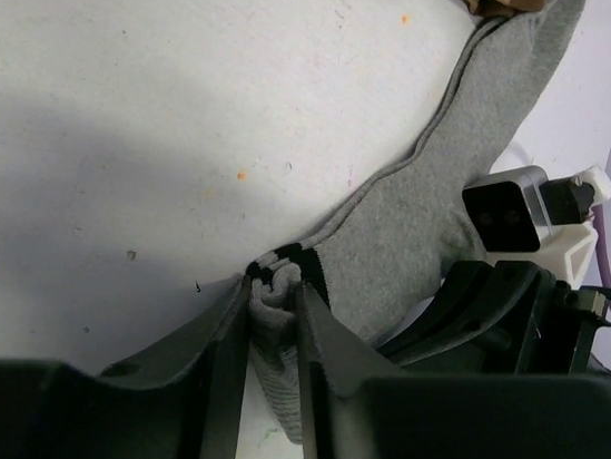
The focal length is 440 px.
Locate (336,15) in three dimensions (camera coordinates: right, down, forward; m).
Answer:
(0.011, -0.078, 0.160)

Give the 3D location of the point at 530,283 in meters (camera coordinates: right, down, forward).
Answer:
(0.100, 0.024, 0.196)

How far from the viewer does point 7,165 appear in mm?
93

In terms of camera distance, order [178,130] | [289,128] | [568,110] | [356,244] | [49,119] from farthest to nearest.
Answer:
[568,110]
[356,244]
[289,128]
[178,130]
[49,119]

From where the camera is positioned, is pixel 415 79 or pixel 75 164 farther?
pixel 415 79

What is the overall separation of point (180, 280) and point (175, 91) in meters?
0.055

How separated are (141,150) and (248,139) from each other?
0.037 metres

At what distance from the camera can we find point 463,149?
239 millimetres

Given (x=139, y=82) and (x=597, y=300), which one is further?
(x=597, y=300)

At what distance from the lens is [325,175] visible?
17.2cm

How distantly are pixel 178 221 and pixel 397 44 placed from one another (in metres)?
0.126

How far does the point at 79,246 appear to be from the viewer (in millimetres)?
108

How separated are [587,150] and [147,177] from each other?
0.500m

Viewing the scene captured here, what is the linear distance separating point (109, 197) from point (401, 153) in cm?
14.0

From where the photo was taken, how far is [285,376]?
150 mm

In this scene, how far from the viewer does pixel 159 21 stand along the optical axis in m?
0.113

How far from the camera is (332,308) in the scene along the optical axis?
0.183 meters

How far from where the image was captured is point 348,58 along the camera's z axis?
16.9 cm

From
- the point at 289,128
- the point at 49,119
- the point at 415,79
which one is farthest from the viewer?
the point at 415,79

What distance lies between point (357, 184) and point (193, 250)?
0.274ft

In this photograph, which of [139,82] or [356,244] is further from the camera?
[356,244]

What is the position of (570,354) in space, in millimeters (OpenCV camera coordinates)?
(113, 54, 188)

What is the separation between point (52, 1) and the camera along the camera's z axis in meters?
0.094
